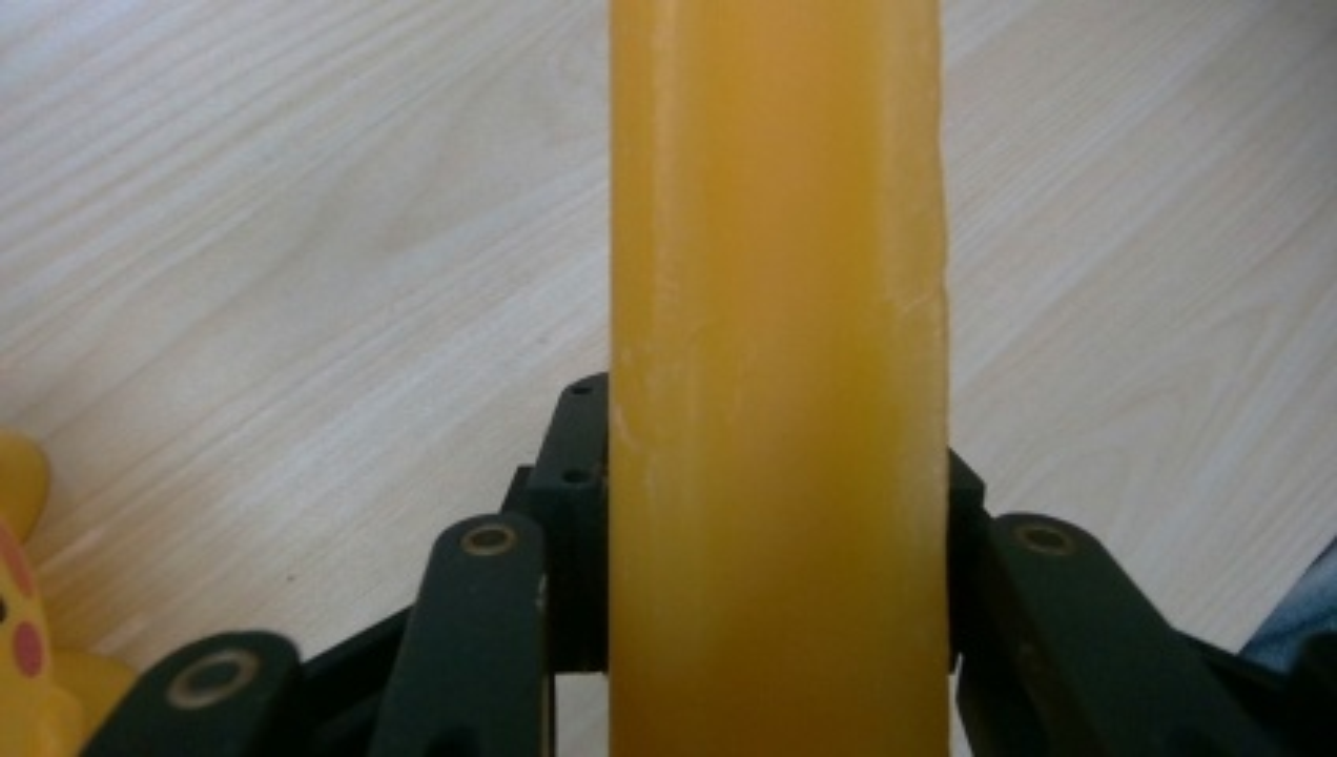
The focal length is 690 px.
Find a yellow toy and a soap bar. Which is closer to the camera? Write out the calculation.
Yellow toy: pixel (48, 704), depth ≈ 12.6 cm
Soap bar: pixel (777, 449), depth ≈ 6.4 cm
Compare the depths: 6.4 < 12.6
Closer to the camera: soap bar
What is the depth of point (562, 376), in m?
0.189
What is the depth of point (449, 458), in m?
0.180
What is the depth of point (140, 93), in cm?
18.9
